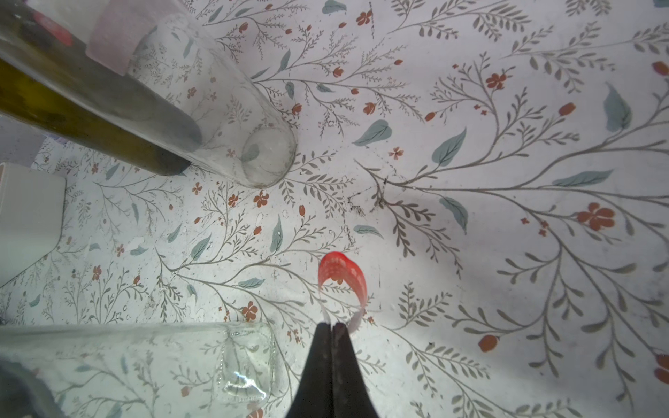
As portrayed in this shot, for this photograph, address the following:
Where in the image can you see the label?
(358, 279)

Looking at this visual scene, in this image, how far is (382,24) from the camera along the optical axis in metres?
0.234

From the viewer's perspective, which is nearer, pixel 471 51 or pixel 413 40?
pixel 471 51

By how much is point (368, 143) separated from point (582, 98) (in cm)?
14.7

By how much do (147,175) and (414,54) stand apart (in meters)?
0.350

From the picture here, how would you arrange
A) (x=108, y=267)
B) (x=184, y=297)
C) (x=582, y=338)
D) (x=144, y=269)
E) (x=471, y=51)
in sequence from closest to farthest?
(x=582, y=338) < (x=471, y=51) < (x=184, y=297) < (x=144, y=269) < (x=108, y=267)

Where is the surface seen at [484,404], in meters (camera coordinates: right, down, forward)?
(0.091, 0.111, 0.138)

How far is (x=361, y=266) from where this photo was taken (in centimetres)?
18.4

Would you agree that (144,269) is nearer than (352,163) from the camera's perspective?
No

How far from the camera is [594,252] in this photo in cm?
13.7

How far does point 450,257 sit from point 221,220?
0.217m

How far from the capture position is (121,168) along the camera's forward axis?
1.124 ft

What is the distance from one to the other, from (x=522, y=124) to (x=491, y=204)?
2.35 inches

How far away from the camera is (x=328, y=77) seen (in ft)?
0.795

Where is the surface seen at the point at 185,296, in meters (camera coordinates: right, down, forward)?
(-0.150, 0.088, 0.240)

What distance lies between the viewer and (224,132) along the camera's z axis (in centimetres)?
16.3

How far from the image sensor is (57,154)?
0.431 metres

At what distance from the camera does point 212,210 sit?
25.6cm
